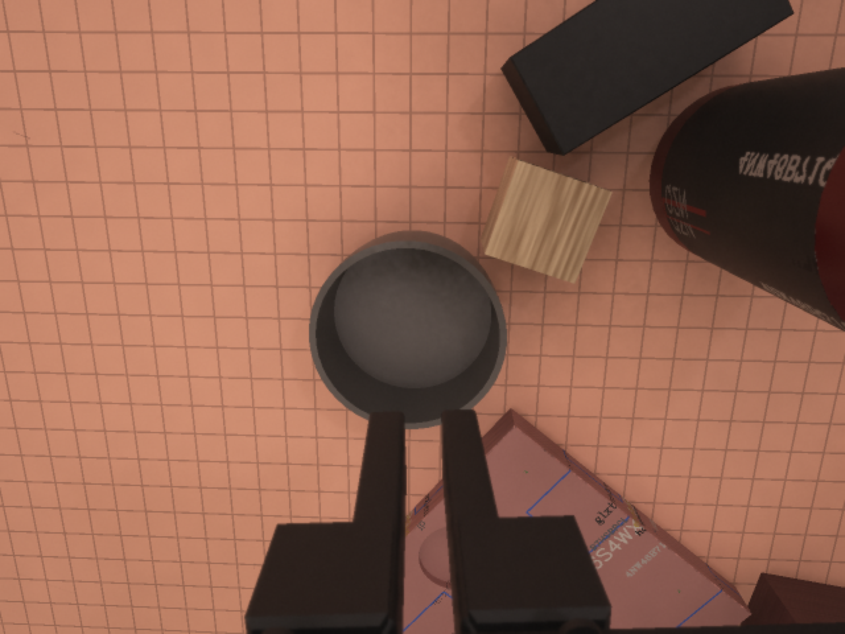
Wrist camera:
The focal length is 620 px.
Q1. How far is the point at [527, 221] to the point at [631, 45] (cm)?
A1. 6

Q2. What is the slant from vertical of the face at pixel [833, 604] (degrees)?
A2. 0

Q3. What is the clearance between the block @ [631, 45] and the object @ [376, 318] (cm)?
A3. 5

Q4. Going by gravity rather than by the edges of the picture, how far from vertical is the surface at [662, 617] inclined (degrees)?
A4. 90

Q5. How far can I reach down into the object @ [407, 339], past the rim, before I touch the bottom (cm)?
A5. 3

